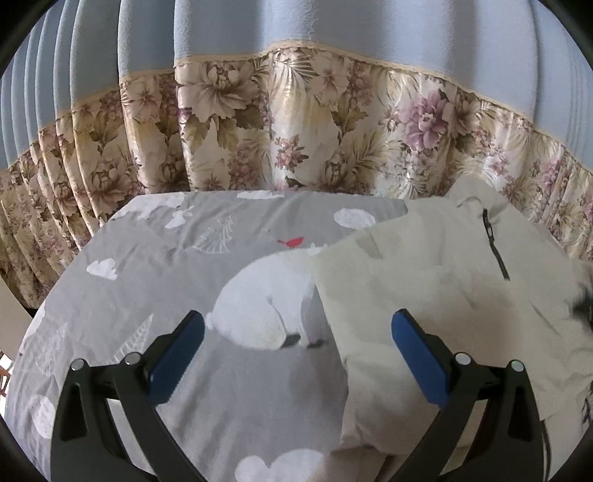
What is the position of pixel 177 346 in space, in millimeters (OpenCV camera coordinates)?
(-50, 43, 79)

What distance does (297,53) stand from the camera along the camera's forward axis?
245mm

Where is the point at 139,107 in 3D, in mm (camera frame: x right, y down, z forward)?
(-301, -258, 298)

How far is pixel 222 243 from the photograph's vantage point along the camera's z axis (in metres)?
0.27

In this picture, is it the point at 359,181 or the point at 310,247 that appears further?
the point at 359,181

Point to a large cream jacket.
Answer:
[437, 289]

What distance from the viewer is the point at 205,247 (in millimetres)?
266

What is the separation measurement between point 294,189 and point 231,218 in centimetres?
13.2

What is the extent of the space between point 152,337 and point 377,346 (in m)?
0.19

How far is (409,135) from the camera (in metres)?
0.37

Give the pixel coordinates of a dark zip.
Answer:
(493,247)

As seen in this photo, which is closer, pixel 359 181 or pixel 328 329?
pixel 328 329

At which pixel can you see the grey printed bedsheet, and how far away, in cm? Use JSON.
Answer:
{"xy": [155, 281], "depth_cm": 21.8}

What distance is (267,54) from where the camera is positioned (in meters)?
0.29

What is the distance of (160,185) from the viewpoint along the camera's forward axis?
0.42 m

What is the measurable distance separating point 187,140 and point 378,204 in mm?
348

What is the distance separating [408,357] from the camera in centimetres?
8.5

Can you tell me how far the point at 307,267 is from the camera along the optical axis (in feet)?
0.80

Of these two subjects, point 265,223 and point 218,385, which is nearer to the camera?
point 218,385

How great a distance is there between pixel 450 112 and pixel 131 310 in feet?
1.92
